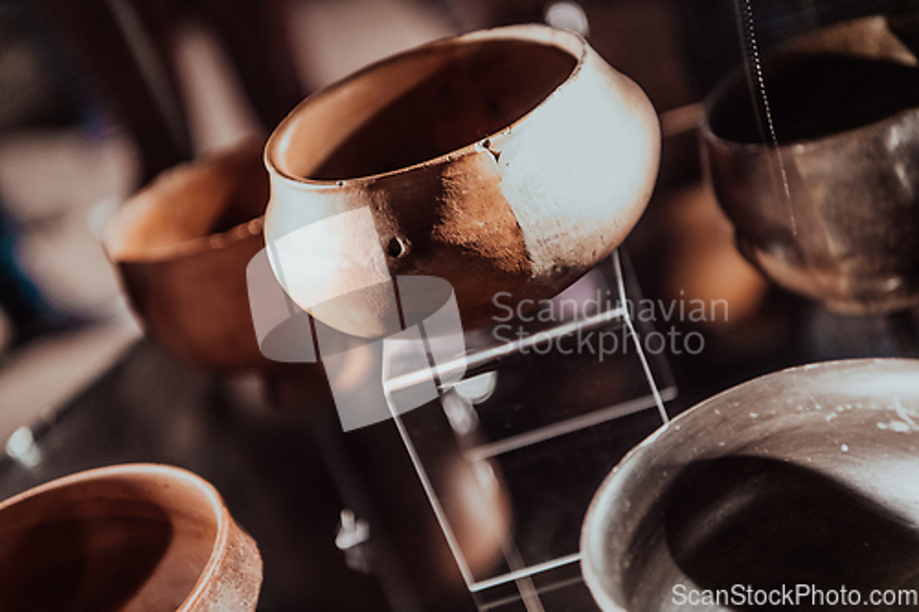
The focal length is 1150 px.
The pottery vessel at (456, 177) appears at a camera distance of 38.0 centimetres.
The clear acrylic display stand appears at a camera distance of 49.6 centimetres.
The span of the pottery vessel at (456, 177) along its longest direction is 14.2 centimetres.
